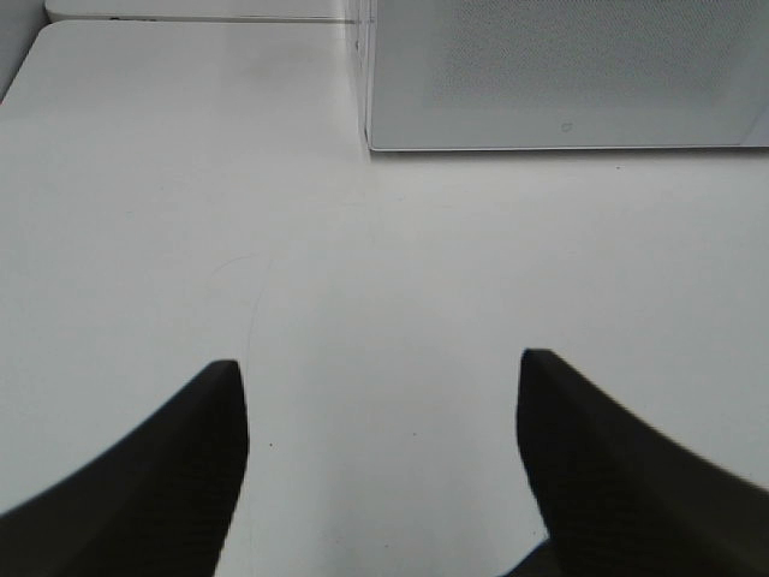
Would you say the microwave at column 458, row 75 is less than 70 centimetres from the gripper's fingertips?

yes

